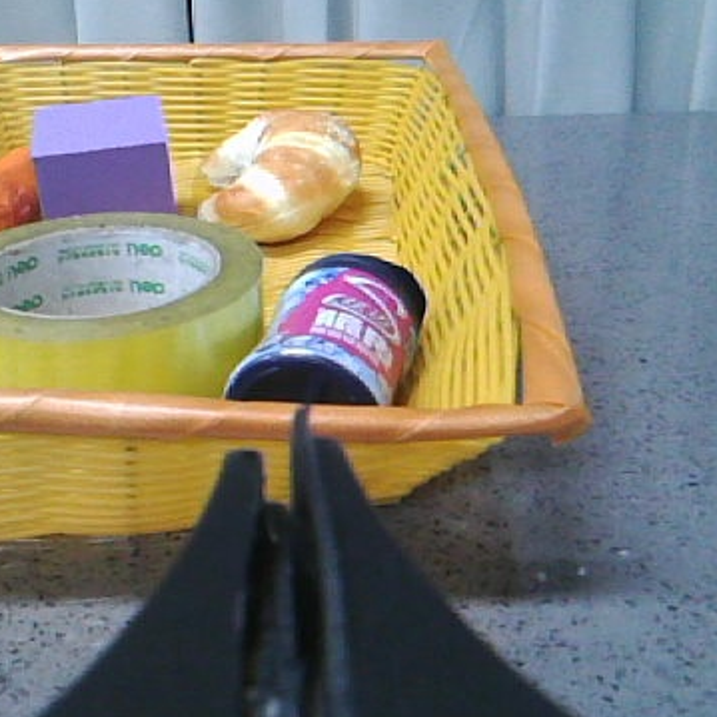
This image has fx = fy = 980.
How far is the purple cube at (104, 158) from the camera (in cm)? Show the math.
Actual size ≈ 5.9 cm
Edges: (36, 166), (169, 152)
Size in pixels = √((169 - 36)² + (166 - 152)²) = 134 px
Distance from the camera = focal length × actual size / size in pixels = 980 × 5.9 / 134 = 43.1 cm
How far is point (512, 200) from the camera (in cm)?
34.4
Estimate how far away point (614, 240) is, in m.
0.49
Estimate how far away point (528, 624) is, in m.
0.24
